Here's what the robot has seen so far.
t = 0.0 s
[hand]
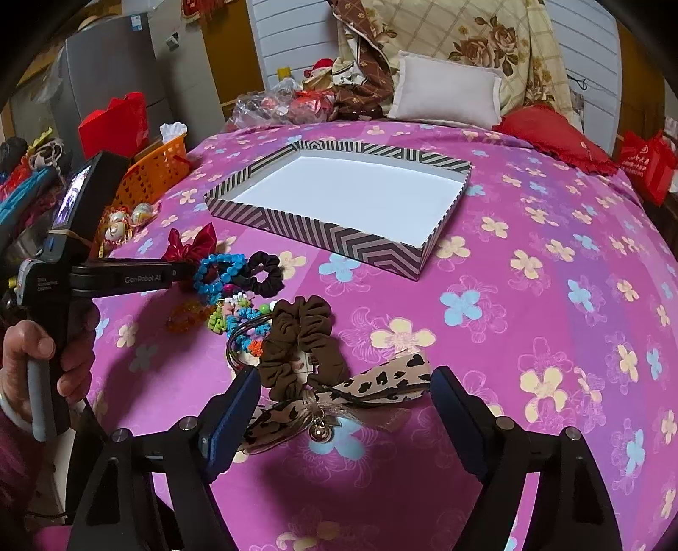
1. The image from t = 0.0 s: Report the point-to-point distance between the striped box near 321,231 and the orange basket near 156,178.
22 in
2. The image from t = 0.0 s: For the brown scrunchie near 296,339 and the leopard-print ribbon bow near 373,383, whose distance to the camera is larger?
the brown scrunchie
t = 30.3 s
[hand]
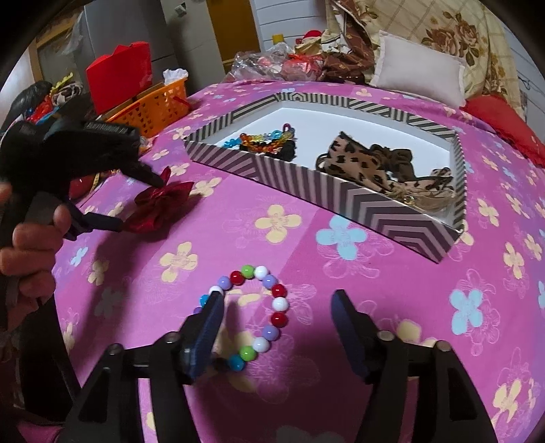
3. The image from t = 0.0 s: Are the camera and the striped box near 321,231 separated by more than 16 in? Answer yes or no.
no
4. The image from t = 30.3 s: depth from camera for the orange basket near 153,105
16 in
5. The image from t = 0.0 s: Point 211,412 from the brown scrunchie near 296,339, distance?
4 in
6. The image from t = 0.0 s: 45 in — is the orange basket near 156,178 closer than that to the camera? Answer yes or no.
yes
